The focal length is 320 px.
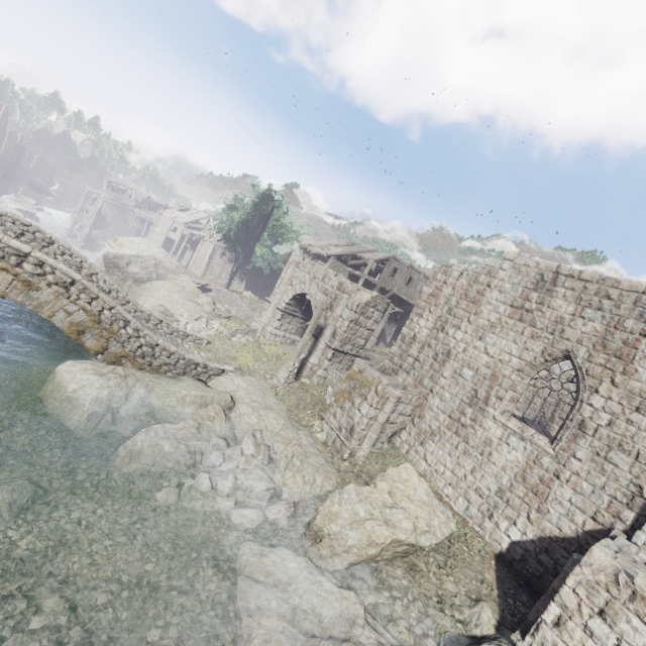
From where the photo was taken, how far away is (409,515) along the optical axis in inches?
357

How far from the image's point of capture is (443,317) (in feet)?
47.4

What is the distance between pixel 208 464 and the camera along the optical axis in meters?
10.7

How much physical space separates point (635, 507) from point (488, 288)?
8.10 metres

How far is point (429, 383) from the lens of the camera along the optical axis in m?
14.1

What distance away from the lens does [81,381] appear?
1134cm

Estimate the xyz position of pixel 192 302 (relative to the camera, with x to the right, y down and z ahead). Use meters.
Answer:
(-10.57, -1.67, 26.11)

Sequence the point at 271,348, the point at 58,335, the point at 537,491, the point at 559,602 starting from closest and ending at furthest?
1. the point at 559,602
2. the point at 537,491
3. the point at 58,335
4. the point at 271,348

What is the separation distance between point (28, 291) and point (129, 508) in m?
7.56

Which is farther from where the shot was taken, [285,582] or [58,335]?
[58,335]

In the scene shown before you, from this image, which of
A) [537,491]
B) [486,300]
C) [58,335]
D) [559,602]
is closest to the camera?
[559,602]

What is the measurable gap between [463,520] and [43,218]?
213 ft

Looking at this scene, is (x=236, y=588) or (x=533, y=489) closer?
(x=236, y=588)

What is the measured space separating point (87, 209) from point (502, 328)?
306ft

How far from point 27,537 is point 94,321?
6.98 metres

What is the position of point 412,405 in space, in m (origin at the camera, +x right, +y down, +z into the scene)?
(3.87, 3.56, 13.98)

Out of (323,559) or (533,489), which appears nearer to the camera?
(323,559)

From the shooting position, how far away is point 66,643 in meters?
5.74

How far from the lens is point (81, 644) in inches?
228

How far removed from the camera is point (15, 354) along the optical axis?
12.7 metres

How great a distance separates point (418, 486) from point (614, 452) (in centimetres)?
570

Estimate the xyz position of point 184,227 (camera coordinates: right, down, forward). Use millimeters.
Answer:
(-22303, -15329, 51906)

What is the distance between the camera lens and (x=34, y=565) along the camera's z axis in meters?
6.64
